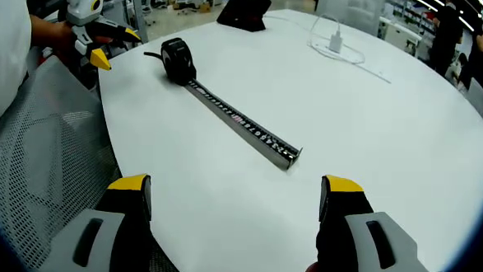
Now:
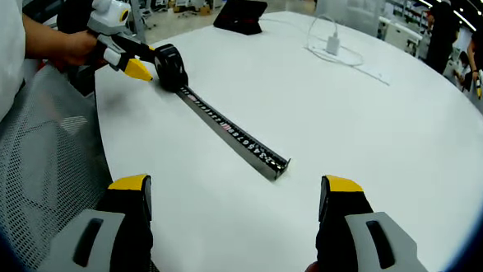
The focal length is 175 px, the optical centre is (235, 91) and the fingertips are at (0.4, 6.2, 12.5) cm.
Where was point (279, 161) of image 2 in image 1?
[291, 151]
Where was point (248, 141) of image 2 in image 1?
[260, 132]
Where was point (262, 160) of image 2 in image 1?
[274, 150]
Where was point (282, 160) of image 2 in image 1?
[294, 150]
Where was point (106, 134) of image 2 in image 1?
[112, 128]
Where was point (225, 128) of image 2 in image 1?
[237, 120]
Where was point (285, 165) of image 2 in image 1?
[296, 154]
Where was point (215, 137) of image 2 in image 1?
[227, 128]
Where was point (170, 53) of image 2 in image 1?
[179, 47]
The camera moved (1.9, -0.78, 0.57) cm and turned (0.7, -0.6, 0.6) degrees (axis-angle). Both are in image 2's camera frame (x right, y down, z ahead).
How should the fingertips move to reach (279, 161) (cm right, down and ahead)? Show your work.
In image 1: (291, 151)
Lens distortion: small
Without the rotation = (291, 151) rotated by (-0.7, 0.6, -0.6) degrees = (294, 153)
Disparity in x = 294 − 279 = 15 px
Pixels from centre = 294 − 235 = 59 px
Depth = (focal length × move right − pixels from centre × move ahead) ÷ disparity = (175 × 1.9 − 59 × 0.57) ÷ 15 = (332.5 − 33.63) ÷ 15 = 298.87 ÷ 15 = 19.9 cm
Right of the camera ≈ 5.5 cm
Down from the camera ≈ 8.7 cm
Offset = (right, down, depth) − fingertips = (5.5, 8.7, 19.9) − (0.4, 6.2, 12.5) = (5.1, 2.5, 7.4) cm
Would the fingertips close on that exact spot? no
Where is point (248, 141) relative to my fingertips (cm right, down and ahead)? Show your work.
In image 1: (260, 132)
Lens distortion: small
Without the rotation = (260, 132) rotated by (-0.7, 0.6, -0.6) degrees = (262, 134)
Disparity in x = 262 − 248 = 14 px
Pixels from centre = 262 − 235 = 27 px
Depth = (focal length × move right − pixels from centre × move ahead) ÷ disparity = (175 × 1.9 − 27 × 0.57) ÷ 14 = (332.5 − 15.39) ÷ 14 = 317.11 ÷ 14 = 22.7 cm
Right of the camera ≈ 1.8 cm
Down from the camera ≈ 6.6 cm
Offset = (right, down, depth) − fingertips = (1.8, 6.6, 22.7) − (0.4, 6.2, 12.5) = (1.4, 0.4, 10.2) cm
Would the fingertips close on that exact spot? no
